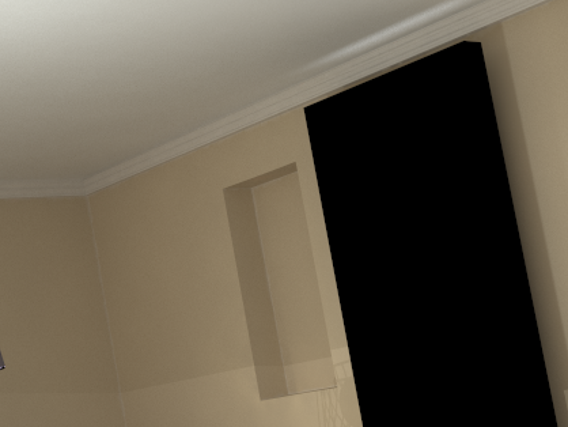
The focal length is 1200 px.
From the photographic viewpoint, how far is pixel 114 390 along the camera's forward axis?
8502mm

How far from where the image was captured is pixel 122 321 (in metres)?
8.46

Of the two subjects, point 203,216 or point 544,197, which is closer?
point 544,197

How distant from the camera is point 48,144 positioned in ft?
24.5

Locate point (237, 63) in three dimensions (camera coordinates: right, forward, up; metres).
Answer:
(-0.24, 6.32, 0.78)

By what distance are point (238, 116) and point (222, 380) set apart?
1.68 metres

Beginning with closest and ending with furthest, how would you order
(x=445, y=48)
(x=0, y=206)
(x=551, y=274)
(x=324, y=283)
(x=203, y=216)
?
(x=551, y=274) → (x=445, y=48) → (x=324, y=283) → (x=203, y=216) → (x=0, y=206)

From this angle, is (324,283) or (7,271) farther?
(7,271)

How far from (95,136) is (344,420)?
90.3 inches

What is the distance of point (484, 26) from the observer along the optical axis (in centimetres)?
593

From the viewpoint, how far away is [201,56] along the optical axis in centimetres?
608

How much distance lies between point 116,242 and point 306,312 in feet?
5.67

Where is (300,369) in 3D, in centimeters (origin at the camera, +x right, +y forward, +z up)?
(11, 746, -97)

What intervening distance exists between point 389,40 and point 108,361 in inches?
134

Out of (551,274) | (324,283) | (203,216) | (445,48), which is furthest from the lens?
(203,216)

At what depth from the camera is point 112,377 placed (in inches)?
335

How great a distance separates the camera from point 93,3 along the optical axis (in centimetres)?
504

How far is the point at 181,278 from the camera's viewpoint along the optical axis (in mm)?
7941

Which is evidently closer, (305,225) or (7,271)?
(305,225)

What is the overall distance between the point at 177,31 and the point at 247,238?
7.41 ft

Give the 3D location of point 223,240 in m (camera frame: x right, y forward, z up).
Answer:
(-0.37, 7.60, -0.17)

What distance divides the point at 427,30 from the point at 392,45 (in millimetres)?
256

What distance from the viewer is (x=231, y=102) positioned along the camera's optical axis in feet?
23.5
